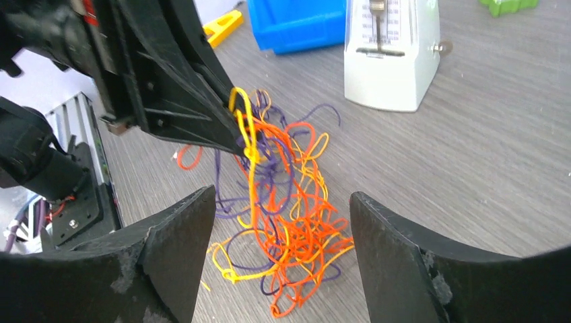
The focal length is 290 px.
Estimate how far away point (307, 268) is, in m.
0.267
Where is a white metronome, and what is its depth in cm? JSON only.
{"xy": [395, 48], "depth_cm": 30.3}
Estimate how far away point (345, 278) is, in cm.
25.3
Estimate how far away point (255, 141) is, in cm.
19.3
